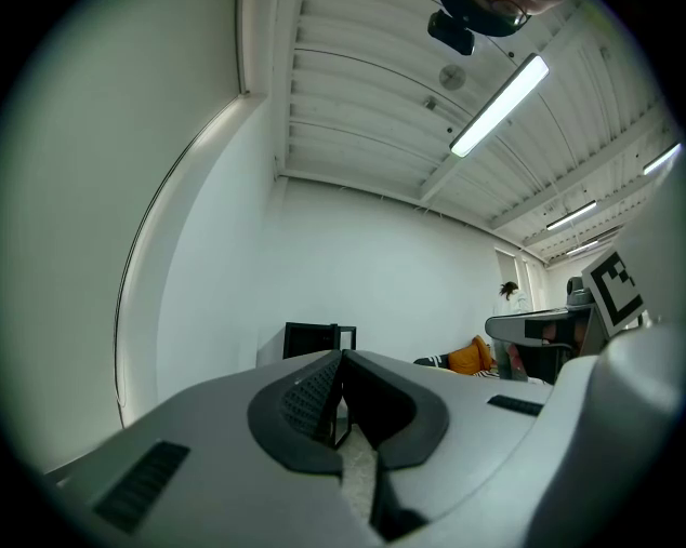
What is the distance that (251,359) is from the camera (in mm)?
1293

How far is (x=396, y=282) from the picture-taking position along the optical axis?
1.92 meters

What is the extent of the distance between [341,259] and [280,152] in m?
1.40

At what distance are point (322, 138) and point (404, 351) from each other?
102.73 inches

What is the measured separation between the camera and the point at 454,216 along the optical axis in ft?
7.55

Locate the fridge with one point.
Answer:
(316, 338)

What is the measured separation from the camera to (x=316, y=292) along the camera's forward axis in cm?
168.4

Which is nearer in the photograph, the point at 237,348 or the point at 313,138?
the point at 237,348

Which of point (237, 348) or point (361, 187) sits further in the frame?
point (361, 187)

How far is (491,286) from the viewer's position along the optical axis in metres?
2.35

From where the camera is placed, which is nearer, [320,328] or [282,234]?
[320,328]

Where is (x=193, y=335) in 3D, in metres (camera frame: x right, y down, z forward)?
(-0.717, 0.300, 0.591)

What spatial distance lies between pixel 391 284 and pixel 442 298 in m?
0.82

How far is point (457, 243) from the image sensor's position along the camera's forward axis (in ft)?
7.71

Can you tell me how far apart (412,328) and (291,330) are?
1.40 meters

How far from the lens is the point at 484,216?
7.993 ft

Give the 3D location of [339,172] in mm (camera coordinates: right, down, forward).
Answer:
(-45, -1297, 1877)

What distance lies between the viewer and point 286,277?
1647 millimetres
